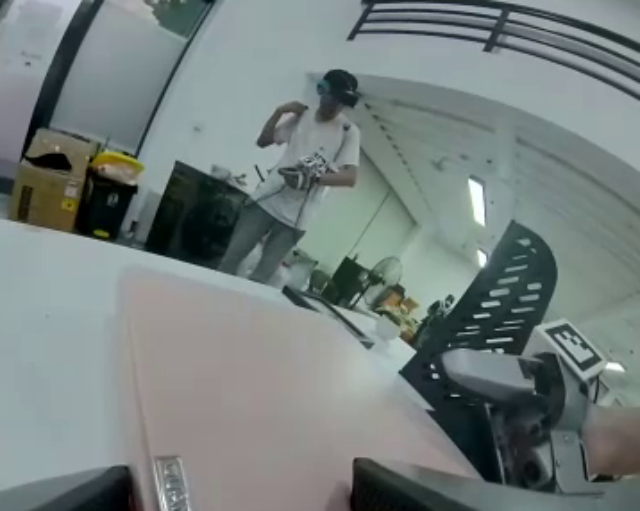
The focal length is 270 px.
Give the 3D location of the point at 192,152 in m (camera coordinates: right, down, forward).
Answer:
(-1.171, -1.063, 2.468)

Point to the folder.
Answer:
[269,413]

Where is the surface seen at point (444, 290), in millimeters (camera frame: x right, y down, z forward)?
(2517, 605, 5497)

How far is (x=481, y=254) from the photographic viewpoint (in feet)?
16.730

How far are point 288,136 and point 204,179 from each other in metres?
0.665

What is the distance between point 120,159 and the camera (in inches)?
69.10

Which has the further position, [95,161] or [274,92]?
[274,92]

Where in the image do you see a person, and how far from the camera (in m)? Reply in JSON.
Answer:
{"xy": [304, 170], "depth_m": 1.425}

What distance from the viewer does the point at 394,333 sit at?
59.9cm

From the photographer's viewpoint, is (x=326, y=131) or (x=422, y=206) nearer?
(x=326, y=131)

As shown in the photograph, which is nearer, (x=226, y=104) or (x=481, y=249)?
(x=226, y=104)

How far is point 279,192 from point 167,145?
1.537 metres

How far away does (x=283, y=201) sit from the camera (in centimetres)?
153.9

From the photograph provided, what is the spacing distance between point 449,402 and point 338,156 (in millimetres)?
1440

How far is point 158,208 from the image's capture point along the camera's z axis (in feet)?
6.789

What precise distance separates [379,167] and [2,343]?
16.205ft

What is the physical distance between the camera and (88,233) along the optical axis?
173.8cm

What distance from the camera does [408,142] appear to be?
12.882ft

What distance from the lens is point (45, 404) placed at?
0.227 ft
